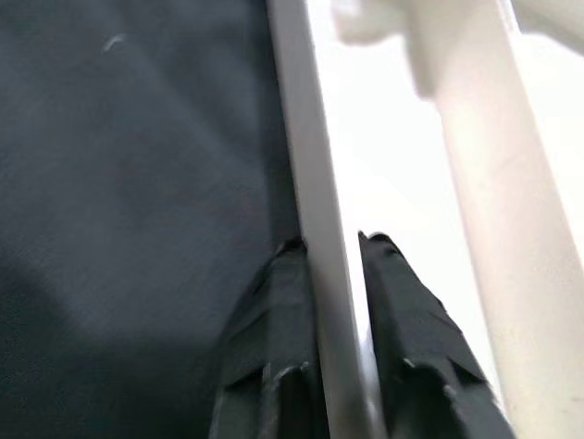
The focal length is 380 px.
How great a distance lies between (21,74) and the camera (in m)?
0.104

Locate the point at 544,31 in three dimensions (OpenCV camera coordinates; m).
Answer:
(0.131, -0.098, 0.194)

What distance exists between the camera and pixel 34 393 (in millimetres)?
80

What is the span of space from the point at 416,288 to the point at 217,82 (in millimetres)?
89

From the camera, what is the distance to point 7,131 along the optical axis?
97mm

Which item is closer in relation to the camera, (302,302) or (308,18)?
(302,302)

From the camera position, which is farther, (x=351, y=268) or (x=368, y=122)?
(x=368, y=122)

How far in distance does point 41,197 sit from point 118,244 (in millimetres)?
22

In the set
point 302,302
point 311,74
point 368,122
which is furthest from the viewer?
point 368,122

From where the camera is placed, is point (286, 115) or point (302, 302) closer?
point (302, 302)

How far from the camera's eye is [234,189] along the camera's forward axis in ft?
0.359

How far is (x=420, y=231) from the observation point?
0.139 m

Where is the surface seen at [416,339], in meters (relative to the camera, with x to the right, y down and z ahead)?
(0.020, 0.020, 0.061)

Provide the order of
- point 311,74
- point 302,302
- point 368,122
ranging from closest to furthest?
point 302,302 < point 311,74 < point 368,122

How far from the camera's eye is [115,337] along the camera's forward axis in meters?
0.088

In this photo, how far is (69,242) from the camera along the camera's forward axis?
9.3 centimetres

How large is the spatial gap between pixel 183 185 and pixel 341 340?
0.200 ft

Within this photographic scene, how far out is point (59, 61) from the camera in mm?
108

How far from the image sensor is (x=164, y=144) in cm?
10.9

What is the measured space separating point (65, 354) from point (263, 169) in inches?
2.70

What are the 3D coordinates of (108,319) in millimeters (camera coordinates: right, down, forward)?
(-43, 24, 89)

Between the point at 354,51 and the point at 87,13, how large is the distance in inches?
3.78

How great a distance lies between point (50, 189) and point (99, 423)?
0.187ft
